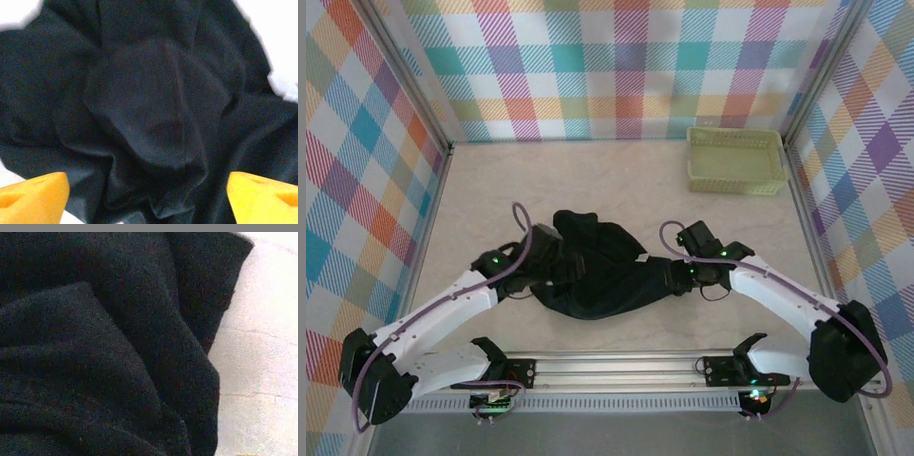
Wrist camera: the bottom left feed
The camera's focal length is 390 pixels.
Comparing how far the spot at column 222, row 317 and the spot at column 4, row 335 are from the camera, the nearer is the spot at column 4, row 335.
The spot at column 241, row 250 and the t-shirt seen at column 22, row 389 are 0.097 metres apart.
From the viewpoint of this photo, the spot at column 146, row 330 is 0.115 metres away.
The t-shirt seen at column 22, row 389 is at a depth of 0.075 metres.
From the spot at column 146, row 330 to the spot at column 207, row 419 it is 0.038 metres.
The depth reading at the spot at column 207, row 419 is 0.131 metres.
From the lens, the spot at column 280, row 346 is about 0.146 metres away.
